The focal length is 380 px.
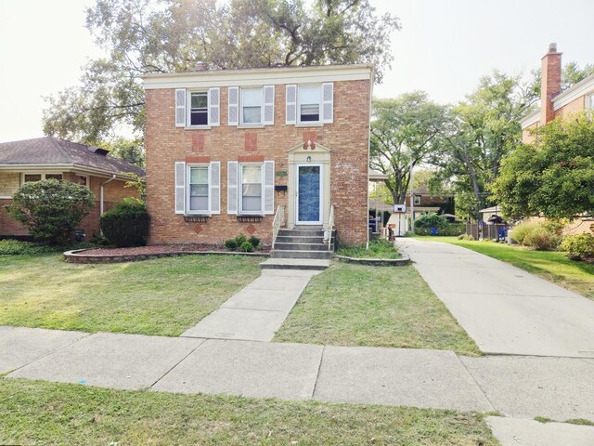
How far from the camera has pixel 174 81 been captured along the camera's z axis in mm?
13602

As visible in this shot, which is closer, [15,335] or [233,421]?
[233,421]

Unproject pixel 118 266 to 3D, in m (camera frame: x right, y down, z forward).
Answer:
(-4.83, 1.17, 10.21)

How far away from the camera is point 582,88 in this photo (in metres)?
16.0

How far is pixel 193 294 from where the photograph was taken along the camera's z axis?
23.1 ft

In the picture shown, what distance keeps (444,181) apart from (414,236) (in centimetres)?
869

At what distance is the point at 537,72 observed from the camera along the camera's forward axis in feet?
113

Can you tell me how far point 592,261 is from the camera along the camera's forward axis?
11.5 m

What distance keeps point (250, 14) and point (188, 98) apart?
10.3 m

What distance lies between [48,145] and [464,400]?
18.8m

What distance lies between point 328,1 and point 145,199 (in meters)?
15.9

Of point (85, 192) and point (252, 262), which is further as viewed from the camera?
point (85, 192)

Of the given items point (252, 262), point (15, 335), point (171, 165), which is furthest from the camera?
point (171, 165)

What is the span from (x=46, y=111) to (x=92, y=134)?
2.51 metres

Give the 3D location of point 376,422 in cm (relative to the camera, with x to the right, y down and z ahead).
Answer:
(59, 149, 282)

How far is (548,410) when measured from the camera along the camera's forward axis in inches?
120

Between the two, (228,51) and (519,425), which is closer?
(519,425)

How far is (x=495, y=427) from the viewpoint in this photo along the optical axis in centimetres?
277

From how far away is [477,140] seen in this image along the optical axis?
35938 mm

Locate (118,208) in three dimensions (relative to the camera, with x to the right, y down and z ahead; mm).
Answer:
(-6343, -511, 13406)

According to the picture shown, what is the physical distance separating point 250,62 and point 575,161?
17.4m

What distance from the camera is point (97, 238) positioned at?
15711 mm

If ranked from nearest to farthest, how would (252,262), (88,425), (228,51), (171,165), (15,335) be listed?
(88,425) → (15,335) → (252,262) → (171,165) → (228,51)
